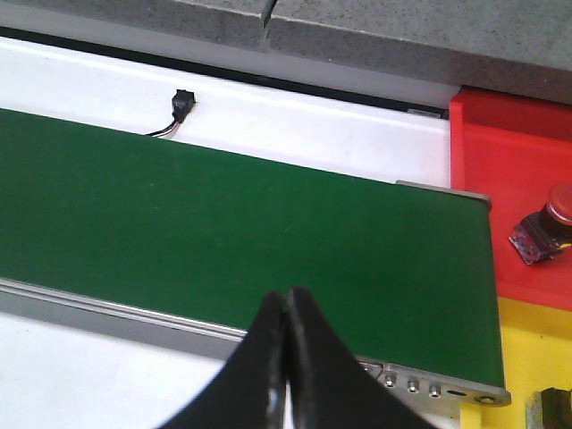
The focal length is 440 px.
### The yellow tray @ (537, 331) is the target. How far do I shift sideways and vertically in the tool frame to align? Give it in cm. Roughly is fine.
20 centimeters to the right, 15 centimeters down

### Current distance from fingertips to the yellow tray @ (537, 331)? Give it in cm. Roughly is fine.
33 centimeters

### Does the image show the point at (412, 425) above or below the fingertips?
below

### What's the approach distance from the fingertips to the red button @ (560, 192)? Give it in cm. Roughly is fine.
25 centimeters

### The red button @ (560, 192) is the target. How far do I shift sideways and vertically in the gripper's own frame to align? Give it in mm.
221 millimeters to the right, 47 millimeters down

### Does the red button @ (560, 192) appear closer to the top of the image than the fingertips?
yes

